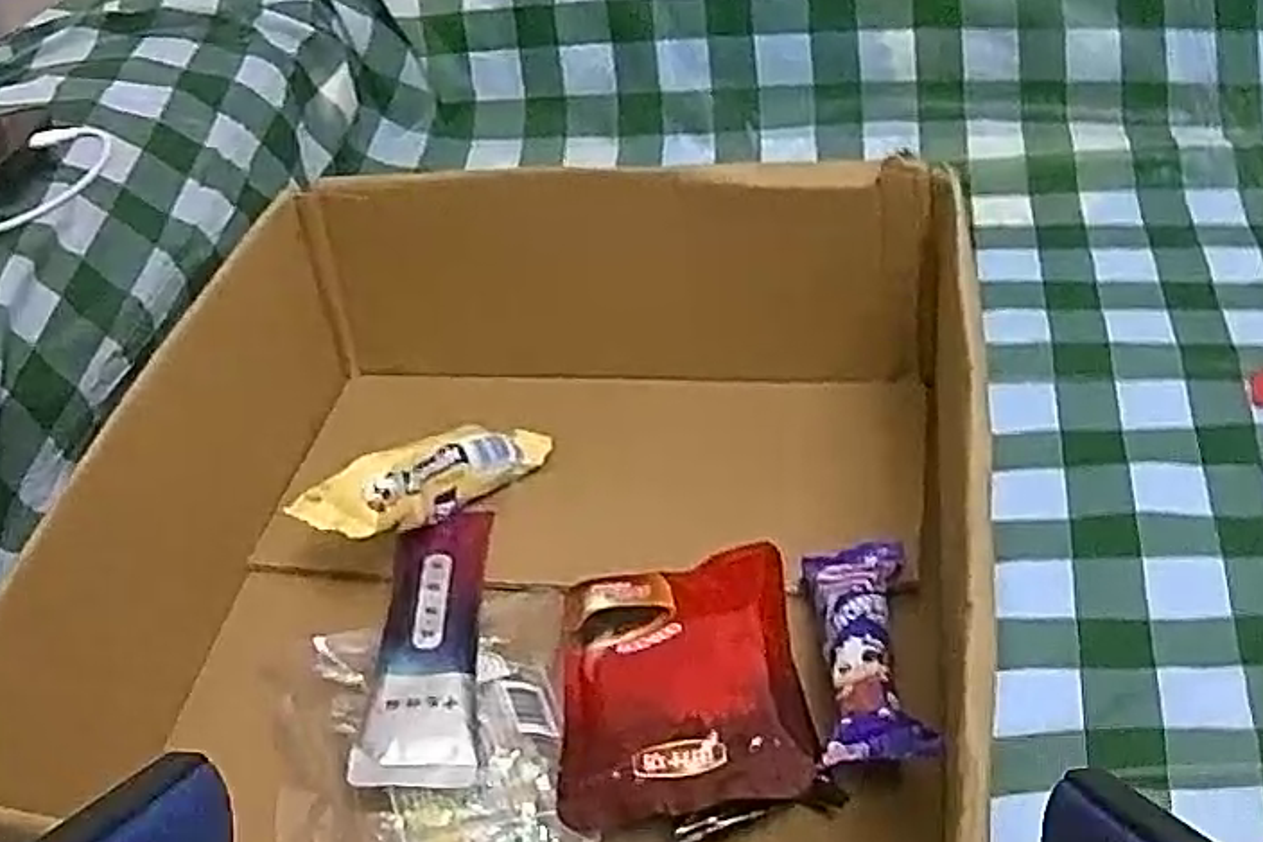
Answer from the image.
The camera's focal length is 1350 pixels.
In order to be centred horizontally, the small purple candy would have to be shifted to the left.
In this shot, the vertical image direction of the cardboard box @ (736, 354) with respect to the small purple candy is up.
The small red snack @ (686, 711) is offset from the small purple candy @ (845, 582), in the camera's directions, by 5.5 centimeters left, 3.6 centimeters down and 3.8 centimeters back.
